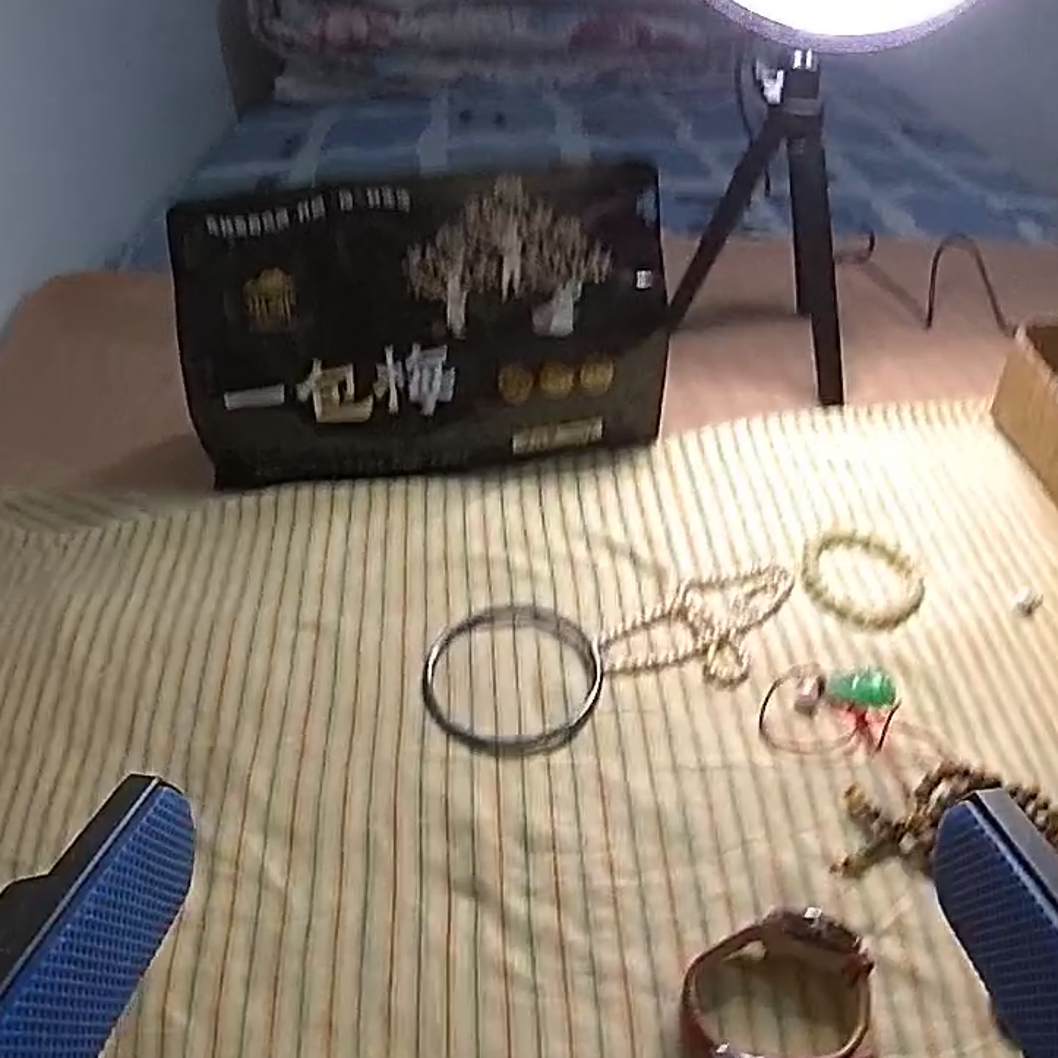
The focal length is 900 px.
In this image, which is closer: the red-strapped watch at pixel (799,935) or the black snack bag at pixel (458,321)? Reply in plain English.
Between the red-strapped watch at pixel (799,935) and the black snack bag at pixel (458,321), the one more in the foreground is the red-strapped watch.
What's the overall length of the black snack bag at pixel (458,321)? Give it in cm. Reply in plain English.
Measured along its longest side, the black snack bag at pixel (458,321) is about 23 centimeters.
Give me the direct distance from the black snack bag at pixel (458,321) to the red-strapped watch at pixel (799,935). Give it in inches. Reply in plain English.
The 3D distance between the black snack bag at pixel (458,321) and the red-strapped watch at pixel (799,935) comes to 12 inches.
